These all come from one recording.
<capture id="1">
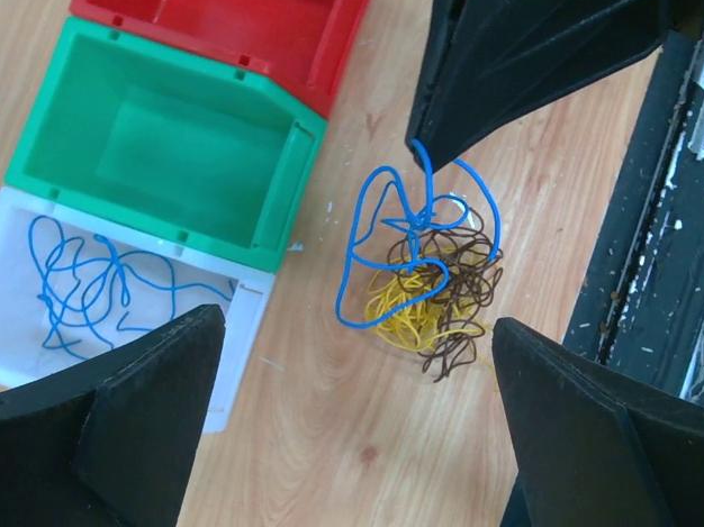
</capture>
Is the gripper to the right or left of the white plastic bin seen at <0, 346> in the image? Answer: Right
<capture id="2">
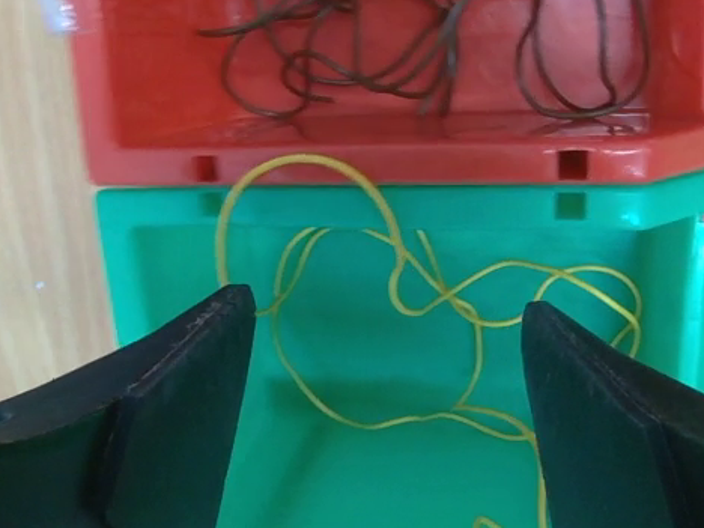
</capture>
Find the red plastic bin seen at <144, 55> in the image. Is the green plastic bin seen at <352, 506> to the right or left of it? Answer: Right
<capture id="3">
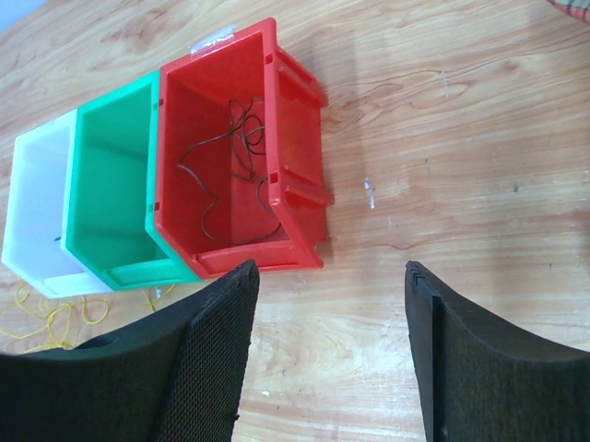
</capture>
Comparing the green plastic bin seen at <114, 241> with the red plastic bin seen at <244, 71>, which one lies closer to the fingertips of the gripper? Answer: The red plastic bin
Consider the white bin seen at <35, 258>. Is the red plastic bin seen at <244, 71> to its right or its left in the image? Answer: Right
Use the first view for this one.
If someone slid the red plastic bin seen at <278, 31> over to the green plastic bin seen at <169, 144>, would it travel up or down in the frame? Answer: Down
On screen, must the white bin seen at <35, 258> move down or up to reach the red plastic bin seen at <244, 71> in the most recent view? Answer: Up
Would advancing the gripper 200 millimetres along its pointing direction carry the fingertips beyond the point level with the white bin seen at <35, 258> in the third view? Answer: Yep
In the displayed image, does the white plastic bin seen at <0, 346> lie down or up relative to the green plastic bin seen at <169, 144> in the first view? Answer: Down
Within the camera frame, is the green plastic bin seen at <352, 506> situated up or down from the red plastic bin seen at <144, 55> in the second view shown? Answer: Down
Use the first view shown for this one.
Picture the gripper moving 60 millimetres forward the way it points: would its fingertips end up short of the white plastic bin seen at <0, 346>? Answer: Yep
